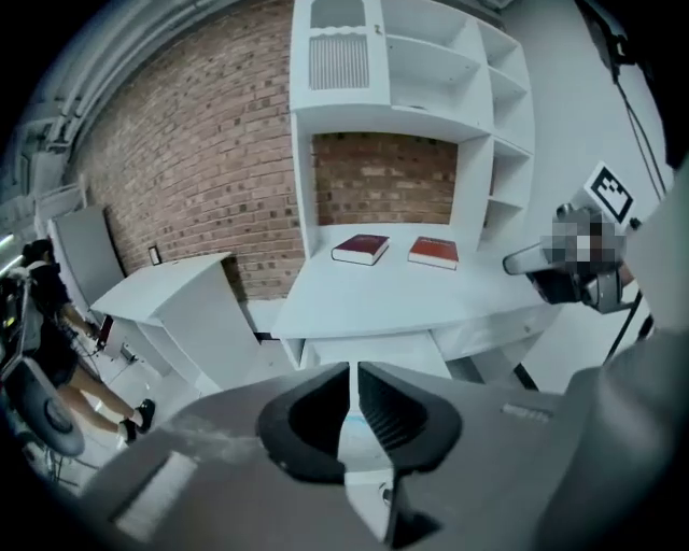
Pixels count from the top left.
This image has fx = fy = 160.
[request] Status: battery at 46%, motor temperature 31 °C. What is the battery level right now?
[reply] 46%
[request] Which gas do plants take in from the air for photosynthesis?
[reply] Carbon dioxide
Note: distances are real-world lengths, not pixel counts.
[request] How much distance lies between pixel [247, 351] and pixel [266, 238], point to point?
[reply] 75.5 centimeters.
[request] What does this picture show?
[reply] A fisheye view over a black gripper shows a white desk with shelves and two red books in front of a brick wall, with a person off to the left.
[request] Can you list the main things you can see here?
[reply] I can see two red books, a white desk with shelves, a white cabinet, a brick wall, a person on the left and a black gripper.
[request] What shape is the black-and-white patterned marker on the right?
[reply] Square
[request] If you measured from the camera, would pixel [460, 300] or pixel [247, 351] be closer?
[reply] Pixel [460, 300].
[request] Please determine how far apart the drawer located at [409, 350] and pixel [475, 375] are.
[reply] 60.6 centimeters.
